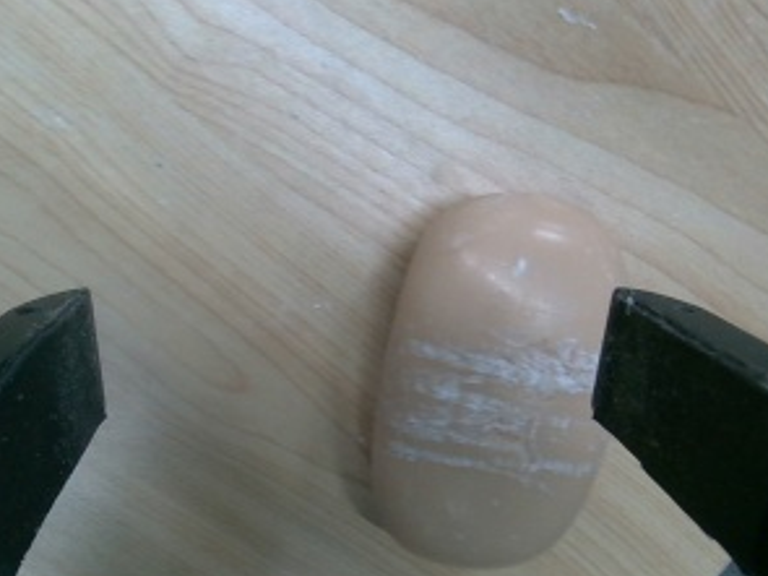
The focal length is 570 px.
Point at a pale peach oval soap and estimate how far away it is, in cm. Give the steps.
Location: (488, 444)
Edge pixels: (479, 563), (509, 197)
Apparent size = √((509 − 479)² + (563 − 197)²) = 367 px
True size ≈ 8.7 cm
Distance = focal length × true size / apparent size = 570 × 8.7 / 367 = 13.5 cm
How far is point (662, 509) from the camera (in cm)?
16.5
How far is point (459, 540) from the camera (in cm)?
13.3
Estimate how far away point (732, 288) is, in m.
0.158
